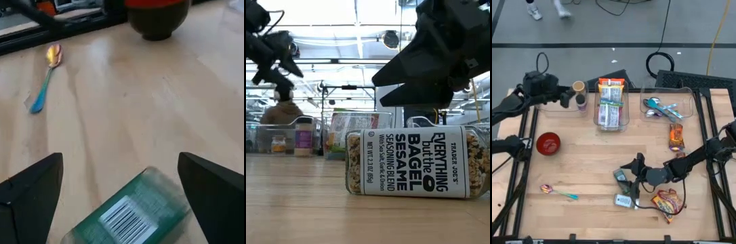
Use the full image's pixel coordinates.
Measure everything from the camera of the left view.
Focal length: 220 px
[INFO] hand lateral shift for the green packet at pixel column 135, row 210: 1.3 centimeters to the right.
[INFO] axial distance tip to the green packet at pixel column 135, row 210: 1.5 centimeters.
